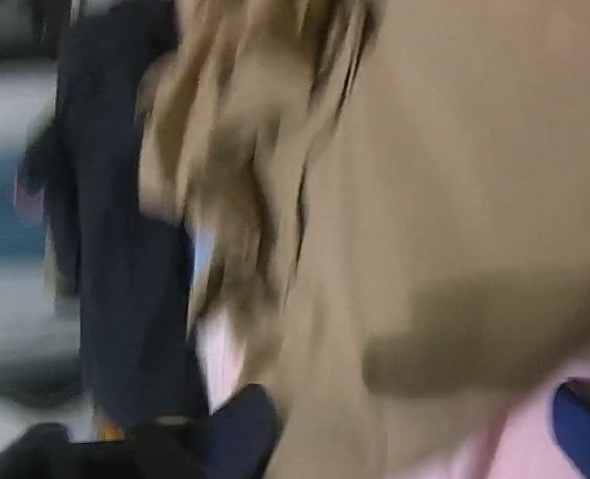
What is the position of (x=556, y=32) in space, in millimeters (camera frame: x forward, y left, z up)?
(128, -66, 55)

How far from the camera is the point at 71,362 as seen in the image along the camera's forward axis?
6.160 ft

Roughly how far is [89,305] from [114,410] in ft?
0.401

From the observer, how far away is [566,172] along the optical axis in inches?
5.00

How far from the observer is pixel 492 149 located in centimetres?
14.7

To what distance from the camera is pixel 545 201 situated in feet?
0.435

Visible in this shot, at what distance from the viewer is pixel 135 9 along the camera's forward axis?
1.877 ft

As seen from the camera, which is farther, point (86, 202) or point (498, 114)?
point (86, 202)

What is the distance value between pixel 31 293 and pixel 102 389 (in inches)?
67.71

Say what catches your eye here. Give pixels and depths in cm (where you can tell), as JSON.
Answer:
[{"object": "dark navy garment", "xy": [122, 215], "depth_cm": 55.7}, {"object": "tan garment", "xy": [475, 156]}]

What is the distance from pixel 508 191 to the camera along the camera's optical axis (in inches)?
5.63

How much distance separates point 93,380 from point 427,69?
56.4cm

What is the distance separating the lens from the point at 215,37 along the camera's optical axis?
0.302 metres

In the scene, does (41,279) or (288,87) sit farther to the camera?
(41,279)

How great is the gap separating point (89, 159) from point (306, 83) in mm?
400

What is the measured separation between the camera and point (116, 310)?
0.576 metres

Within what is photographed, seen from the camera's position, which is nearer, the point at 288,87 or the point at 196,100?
the point at 288,87

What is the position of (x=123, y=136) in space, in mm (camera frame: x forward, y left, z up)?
(547, 177, 104)
